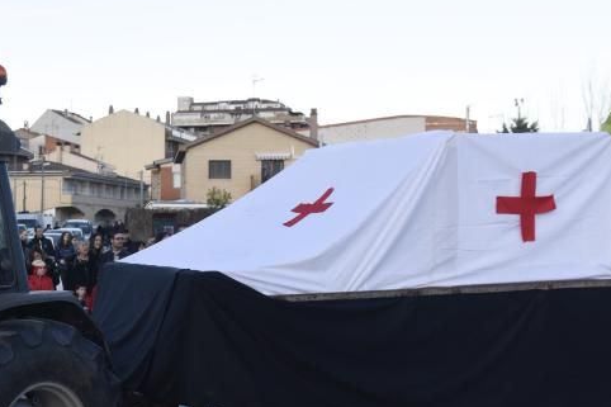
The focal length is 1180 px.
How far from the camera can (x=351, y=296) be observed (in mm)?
7221

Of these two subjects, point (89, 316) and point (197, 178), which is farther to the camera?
point (197, 178)

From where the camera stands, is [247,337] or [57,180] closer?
[247,337]

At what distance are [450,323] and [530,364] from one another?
0.57 meters

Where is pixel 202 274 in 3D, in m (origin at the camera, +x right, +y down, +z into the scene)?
(-0.60, 0.41, 6.86)

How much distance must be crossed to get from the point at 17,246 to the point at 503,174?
10.5 ft

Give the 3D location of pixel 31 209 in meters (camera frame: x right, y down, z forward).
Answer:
(-18.34, 0.37, 78.22)

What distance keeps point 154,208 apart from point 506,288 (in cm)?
5325

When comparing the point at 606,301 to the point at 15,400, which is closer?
the point at 15,400

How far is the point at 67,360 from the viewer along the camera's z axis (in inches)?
253

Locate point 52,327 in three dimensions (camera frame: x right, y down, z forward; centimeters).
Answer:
(-141, 69, 650)

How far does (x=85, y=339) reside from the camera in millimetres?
6721

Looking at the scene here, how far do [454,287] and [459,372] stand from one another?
1.73ft

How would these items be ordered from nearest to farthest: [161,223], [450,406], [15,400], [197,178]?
1. [15,400]
2. [450,406]
3. [161,223]
4. [197,178]

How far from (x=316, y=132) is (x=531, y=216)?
70.9 meters

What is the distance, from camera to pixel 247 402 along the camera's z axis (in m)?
6.91

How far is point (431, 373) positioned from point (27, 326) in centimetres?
252

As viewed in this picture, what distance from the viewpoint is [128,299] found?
753cm

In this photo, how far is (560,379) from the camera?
24.8 feet

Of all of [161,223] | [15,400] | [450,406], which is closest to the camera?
[15,400]

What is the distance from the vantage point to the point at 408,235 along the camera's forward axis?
759cm

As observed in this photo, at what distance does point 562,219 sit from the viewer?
26.2ft

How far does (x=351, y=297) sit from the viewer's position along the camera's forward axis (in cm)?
719
